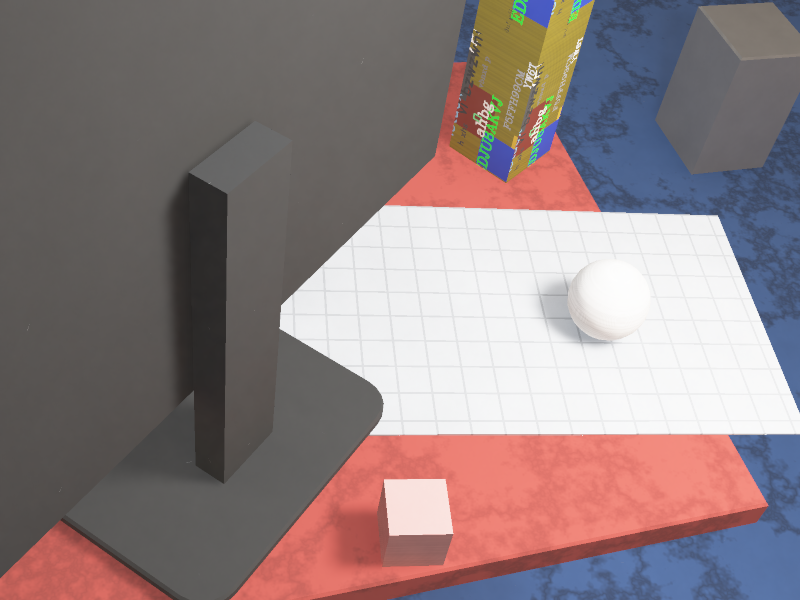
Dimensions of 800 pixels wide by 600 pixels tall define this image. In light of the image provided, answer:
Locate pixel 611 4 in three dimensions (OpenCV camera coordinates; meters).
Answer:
(0.540, -0.754, 2.731)

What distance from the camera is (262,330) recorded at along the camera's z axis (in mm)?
662

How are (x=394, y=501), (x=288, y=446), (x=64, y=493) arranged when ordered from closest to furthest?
(x=64, y=493) < (x=394, y=501) < (x=288, y=446)

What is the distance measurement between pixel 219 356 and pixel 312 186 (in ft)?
0.42

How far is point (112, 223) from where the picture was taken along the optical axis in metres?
0.51

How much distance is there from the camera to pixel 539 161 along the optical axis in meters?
1.03

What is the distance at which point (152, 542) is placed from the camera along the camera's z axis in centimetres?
70.0

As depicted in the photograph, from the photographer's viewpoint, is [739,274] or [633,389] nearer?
[633,389]

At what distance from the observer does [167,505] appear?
2.360 feet

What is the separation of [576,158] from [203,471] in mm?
1691

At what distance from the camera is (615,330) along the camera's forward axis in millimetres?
847

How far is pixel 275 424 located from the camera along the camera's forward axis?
2.540 ft

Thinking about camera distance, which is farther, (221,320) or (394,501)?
(394,501)

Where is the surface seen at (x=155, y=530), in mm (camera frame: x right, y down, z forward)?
(-161, 152, 706)

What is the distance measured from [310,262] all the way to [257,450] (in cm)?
13.8

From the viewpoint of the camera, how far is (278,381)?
80.1 cm

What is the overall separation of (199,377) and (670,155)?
1.86m
